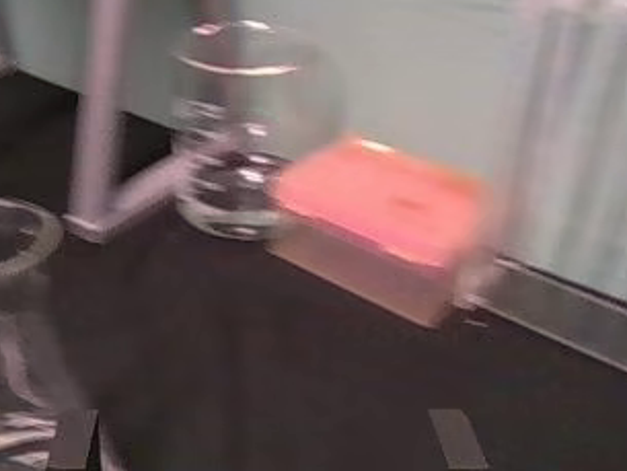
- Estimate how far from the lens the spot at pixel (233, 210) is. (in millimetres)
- about 507 mm
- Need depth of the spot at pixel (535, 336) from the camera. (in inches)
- about 18.1 in
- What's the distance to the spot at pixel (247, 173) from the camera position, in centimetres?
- about 49.6 cm
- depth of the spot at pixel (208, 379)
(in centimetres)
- about 41.0 cm
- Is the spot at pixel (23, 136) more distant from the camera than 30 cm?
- yep
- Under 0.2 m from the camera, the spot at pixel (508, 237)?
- nope
